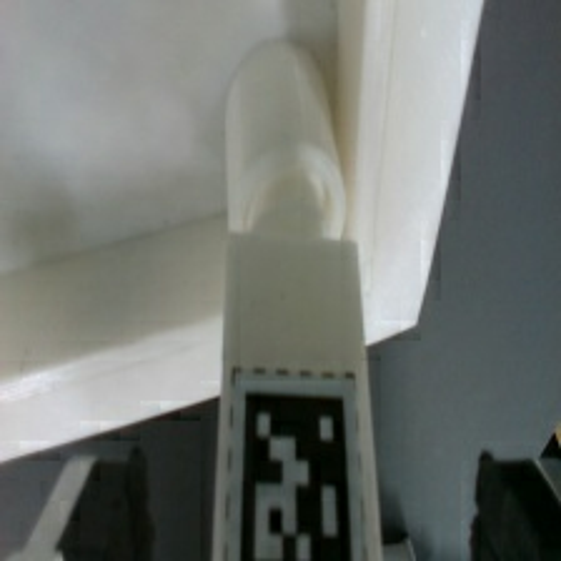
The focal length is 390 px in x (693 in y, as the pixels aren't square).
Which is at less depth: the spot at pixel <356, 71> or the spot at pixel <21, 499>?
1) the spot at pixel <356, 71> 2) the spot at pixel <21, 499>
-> 1
